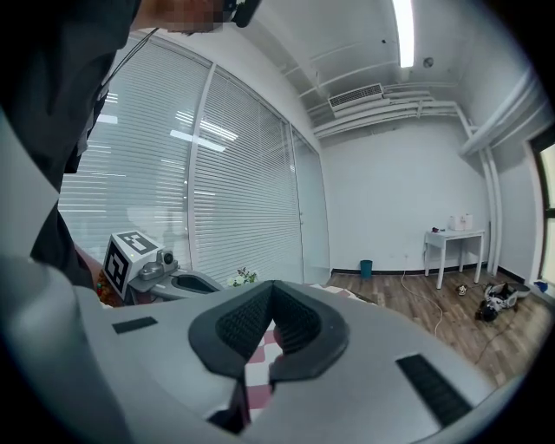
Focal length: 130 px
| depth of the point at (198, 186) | 596 millimetres. |
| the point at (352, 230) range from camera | 2236 millimetres. |
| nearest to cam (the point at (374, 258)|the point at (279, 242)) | The point at (279, 242). |
